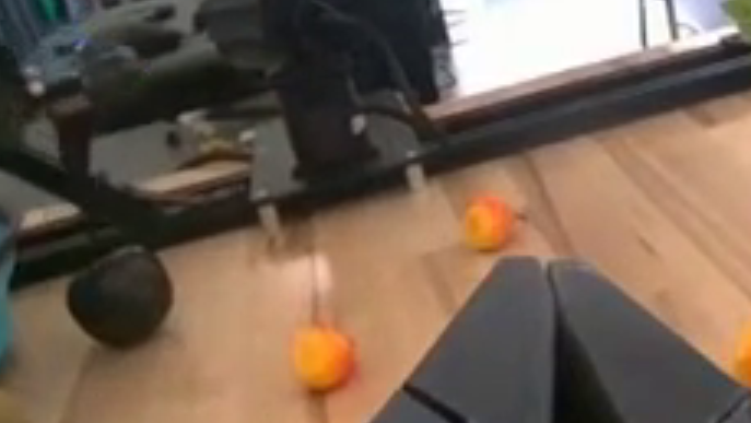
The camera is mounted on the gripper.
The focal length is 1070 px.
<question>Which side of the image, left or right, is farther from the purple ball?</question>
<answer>right</answer>
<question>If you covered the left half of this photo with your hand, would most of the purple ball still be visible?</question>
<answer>no</answer>
